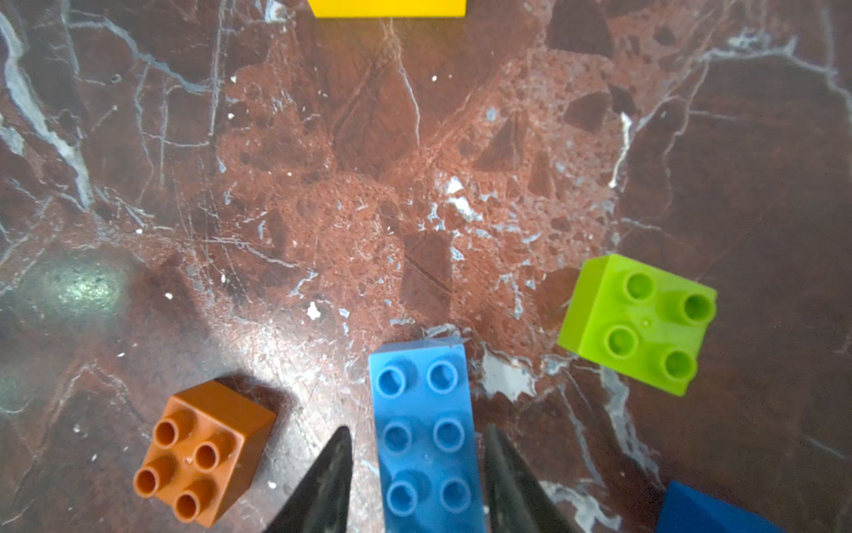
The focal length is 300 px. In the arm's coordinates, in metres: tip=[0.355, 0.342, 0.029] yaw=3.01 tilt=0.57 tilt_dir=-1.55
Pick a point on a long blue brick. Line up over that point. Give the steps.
Long blue brick: pixel (427, 433)
Going straight down, the gripper lands at: (418, 439)
Gap right in the image ≈ 0.003 m
Gap up in the image ≈ 0.002 m
Image right, in the arm's axes = (cos(yaw), sin(yaw)) = (cos(3.01), sin(3.01)) = (-0.991, 0.131)
Image up, in the arm's axes = (-sin(yaw), cos(yaw)) = (-0.131, -0.991)
Move = gap right × image right + gap up × image up = 0.003 × (-0.991, 0.131) + 0.002 × (-0.131, -0.991) = (-0.003, -0.002) m
Target = tip + move = (0.355, 0.342) + (-0.003, -0.002) = (0.352, 0.340) m
Distance to move = √((-0.003)² + (-0.002)²) = 0.004 m
Lined up before moving (within 0.02 m)? 0.004 < 0.02, so yes
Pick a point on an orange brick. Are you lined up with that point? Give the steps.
Orange brick: pixel (203, 451)
Going straight down, the gripper lands at: (418, 439)
Gap right in the image ≈ -0.074 m
Gap up in the image ≈ -0.007 m
Image right, in the arm's axes = (cos(yaw), sin(yaw)) = (cos(3.01), sin(3.01)) = (-0.991, 0.131)
Image up, in the arm's axes = (-sin(yaw), cos(yaw)) = (-0.131, -0.991)
Move = gap right × image right + gap up × image up = -0.074 × (-0.991, 0.131) + (-0.007) × (-0.131, -0.991) = (0.074, -0.003) m
Target = tip + move = (0.355, 0.342) + (0.074, -0.003) = (0.429, 0.339) m
Distance to move = √(0.074² + (-0.003)²) = 0.074 m
Lined up (within 0.02 m)? 0.074 ≥ 0.02, so no
